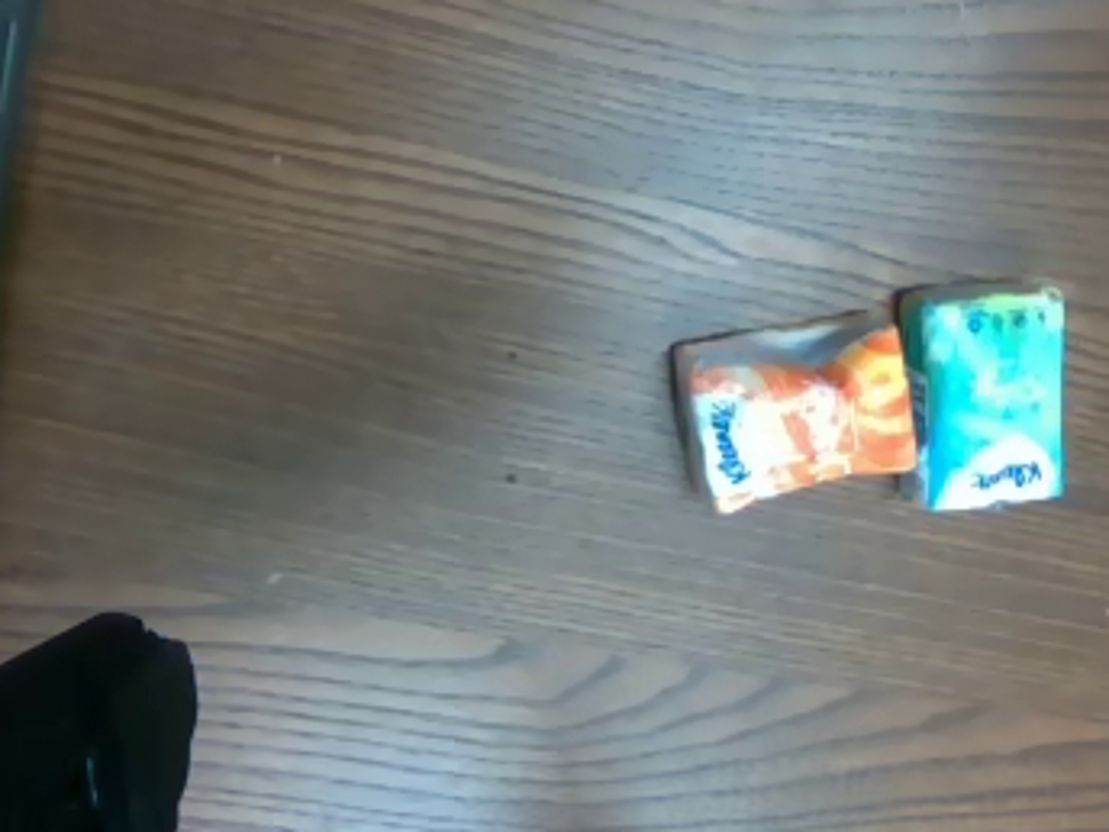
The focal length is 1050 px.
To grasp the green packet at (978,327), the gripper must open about 5.1 cm.
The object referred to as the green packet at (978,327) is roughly 7.6 cm long.
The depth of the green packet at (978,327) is 34.9 cm.
